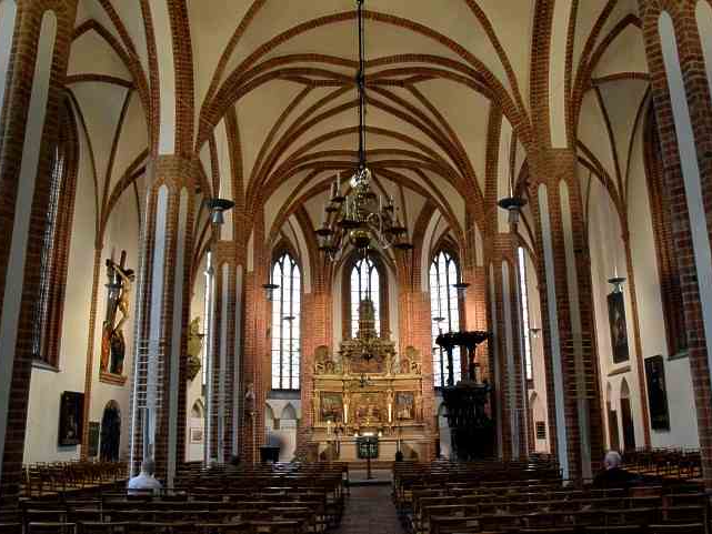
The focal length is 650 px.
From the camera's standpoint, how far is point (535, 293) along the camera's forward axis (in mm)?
31008

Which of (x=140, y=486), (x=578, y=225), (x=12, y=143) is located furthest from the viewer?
(x=578, y=225)

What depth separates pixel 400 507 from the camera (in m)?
11.6

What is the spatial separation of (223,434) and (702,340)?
51.4 feet

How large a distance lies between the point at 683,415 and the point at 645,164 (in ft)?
23.5

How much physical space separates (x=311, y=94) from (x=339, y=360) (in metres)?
14.8

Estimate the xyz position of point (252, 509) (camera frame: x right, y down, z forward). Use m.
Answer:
(-1.07, 2.51, 6.74)

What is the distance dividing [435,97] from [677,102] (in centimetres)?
1353

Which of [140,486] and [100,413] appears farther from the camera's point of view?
[100,413]

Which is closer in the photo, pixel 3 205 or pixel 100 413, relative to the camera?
pixel 3 205

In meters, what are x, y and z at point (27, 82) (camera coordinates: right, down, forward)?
(-3.48, -1.95, 6.95)

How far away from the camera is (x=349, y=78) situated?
63.3 ft

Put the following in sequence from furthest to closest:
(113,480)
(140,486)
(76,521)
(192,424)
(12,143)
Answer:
(192,424)
(113,480)
(140,486)
(12,143)
(76,521)

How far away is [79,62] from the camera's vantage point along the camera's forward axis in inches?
646

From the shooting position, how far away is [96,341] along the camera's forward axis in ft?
69.2

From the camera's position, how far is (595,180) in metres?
22.9

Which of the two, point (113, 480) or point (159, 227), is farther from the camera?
point (113, 480)

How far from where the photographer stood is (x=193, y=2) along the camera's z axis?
1440cm

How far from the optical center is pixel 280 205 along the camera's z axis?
27278 mm

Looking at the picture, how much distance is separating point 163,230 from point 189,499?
6769 mm

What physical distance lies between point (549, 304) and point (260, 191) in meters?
12.3

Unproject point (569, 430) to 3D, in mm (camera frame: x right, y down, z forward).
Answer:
(4037, 3090, 12197)

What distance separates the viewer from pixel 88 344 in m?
20.5
